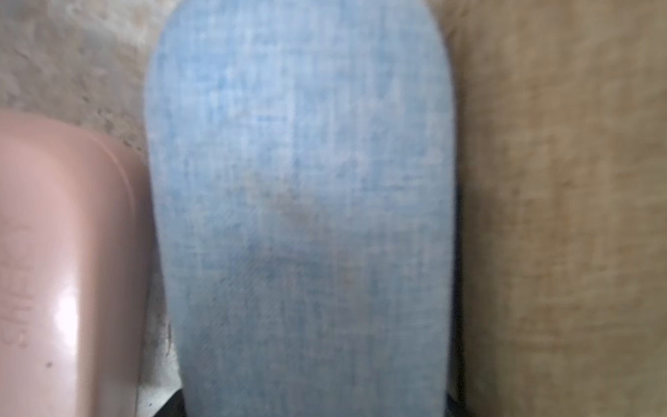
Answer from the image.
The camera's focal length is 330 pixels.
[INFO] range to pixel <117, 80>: 8.3cm
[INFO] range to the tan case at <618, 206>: 6.6cm
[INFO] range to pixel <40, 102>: 8.2cm
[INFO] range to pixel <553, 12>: 6.2cm
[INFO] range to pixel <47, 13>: 7.8cm
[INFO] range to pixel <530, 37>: 6.4cm
